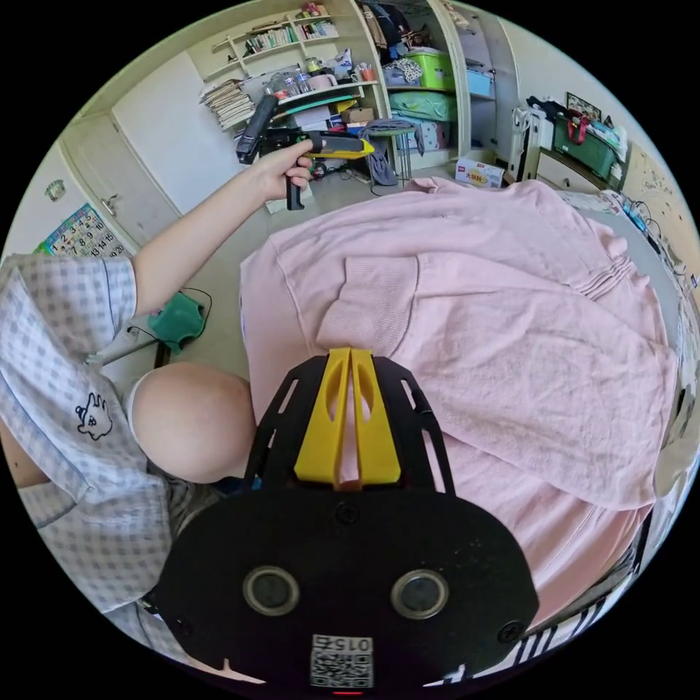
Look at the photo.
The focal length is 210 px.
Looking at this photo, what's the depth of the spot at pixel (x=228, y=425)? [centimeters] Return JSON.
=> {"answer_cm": 19.2}
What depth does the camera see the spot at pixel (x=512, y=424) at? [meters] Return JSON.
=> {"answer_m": 0.130}
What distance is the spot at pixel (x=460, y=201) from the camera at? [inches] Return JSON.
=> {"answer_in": 10.4}
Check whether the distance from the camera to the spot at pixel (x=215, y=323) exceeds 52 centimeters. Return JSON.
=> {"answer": true}
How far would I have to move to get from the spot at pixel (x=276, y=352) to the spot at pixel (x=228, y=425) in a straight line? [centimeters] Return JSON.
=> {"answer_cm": 9.8}
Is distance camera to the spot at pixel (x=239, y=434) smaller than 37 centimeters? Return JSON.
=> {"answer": true}
